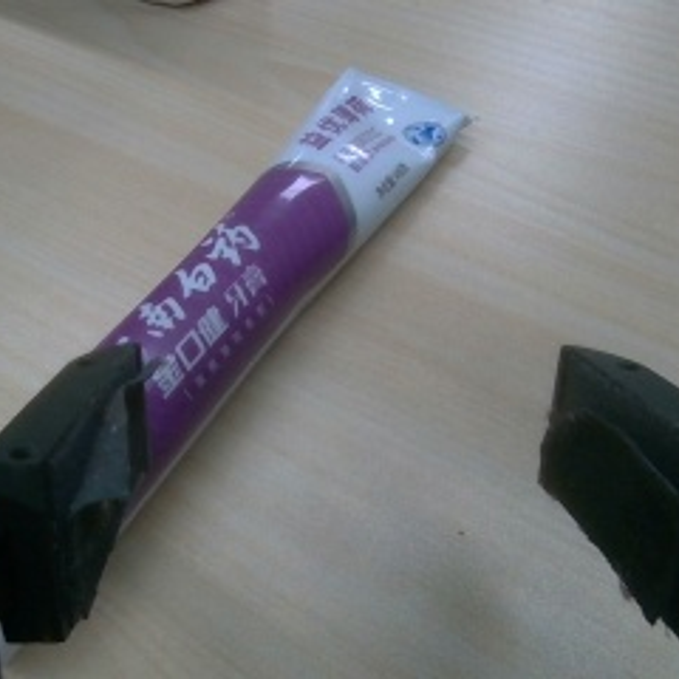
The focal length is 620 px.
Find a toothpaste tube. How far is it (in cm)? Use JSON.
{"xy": [372, 140], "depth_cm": 17.5}
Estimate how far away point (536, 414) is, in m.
0.149
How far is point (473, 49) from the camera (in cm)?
23.1
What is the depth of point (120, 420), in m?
0.084
